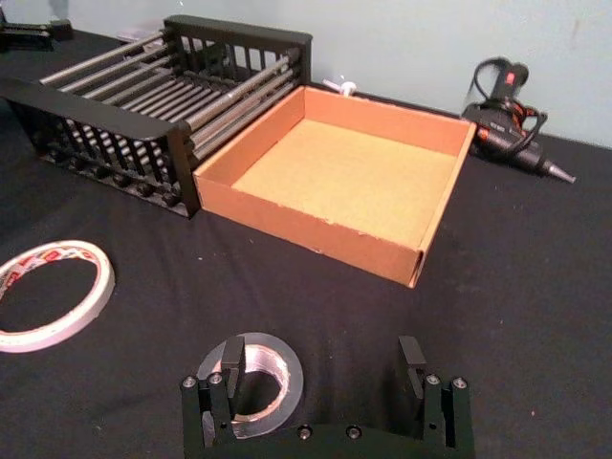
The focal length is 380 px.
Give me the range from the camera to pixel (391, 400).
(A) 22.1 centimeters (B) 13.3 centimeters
A
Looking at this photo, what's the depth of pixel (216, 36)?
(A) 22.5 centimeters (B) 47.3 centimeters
B
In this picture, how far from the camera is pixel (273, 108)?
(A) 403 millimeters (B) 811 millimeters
A
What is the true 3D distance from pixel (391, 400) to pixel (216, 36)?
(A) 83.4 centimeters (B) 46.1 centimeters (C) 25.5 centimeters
B
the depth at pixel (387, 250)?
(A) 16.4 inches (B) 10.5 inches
B
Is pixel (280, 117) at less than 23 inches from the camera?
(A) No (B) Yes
B
